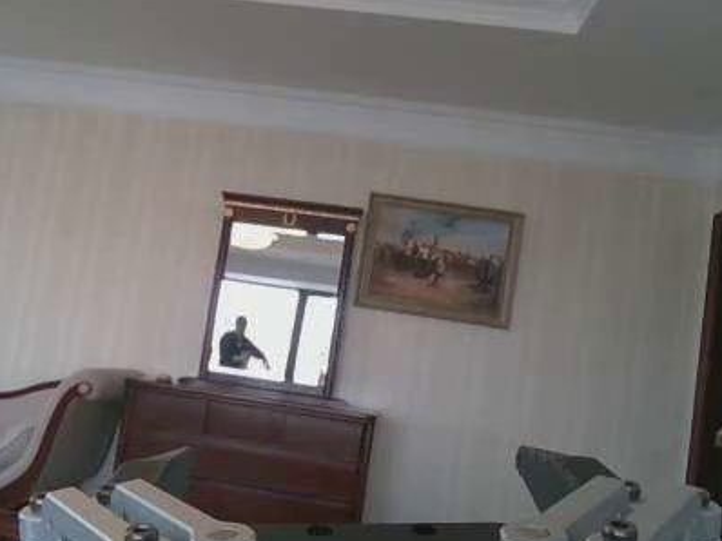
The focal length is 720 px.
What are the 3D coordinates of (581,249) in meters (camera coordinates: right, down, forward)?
(1.119, -0.104, 3.722)

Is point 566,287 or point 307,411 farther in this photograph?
point 566,287

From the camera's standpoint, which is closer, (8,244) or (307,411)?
(307,411)

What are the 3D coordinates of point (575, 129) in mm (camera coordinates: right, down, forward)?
(1107, -726, 3795)

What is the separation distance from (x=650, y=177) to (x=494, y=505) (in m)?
1.850

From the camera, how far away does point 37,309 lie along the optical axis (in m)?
3.728

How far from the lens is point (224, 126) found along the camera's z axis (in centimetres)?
384.7

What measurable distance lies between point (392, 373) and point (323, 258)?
686 mm

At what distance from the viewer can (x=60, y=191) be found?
3811 mm

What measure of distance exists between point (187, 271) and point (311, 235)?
0.683m

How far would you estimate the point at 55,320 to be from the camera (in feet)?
12.196

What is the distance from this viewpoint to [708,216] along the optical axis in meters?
3.728

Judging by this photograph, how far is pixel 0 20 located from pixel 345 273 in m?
2.077

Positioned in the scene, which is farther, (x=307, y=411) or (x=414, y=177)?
(x=414, y=177)

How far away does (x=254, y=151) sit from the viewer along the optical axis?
382.8cm

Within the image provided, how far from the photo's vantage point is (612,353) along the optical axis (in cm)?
364.6

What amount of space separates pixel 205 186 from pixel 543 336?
6.313 feet

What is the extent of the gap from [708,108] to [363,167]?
1651 mm

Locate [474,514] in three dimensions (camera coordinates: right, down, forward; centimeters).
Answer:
(55.5, 120.2, 350.8)

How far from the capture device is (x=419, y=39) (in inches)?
120.99

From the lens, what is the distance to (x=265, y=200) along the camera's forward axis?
3696 millimetres
